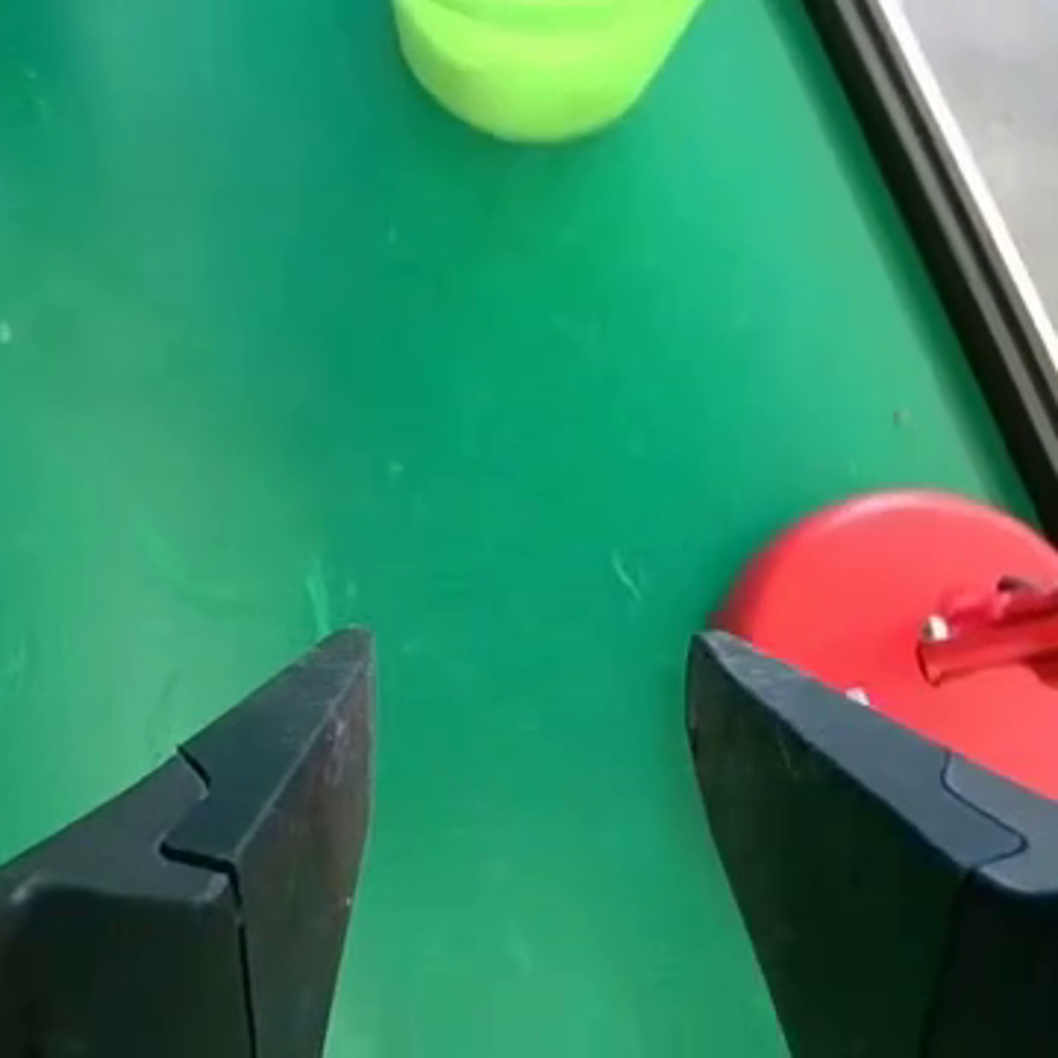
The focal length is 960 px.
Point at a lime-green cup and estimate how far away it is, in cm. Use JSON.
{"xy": [539, 69], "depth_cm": 32.6}
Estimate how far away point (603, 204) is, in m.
0.380
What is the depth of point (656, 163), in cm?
38.6
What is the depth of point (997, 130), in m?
1.394
